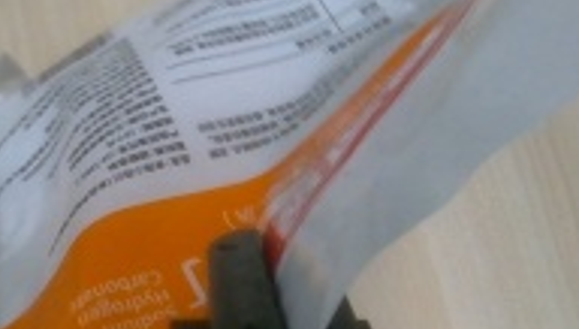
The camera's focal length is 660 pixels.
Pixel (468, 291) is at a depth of 22 cm.
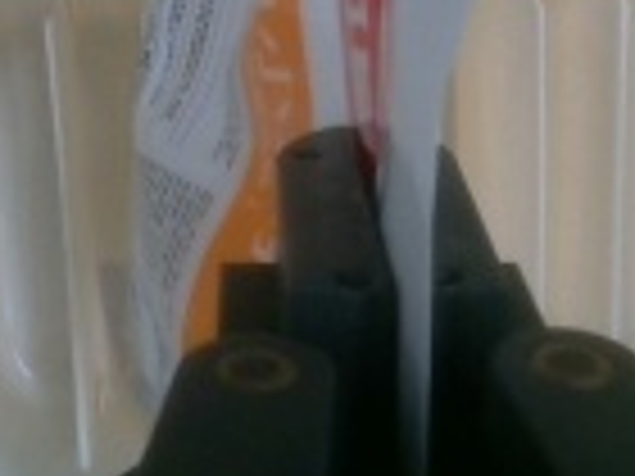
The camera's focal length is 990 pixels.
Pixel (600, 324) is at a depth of 37 cm.
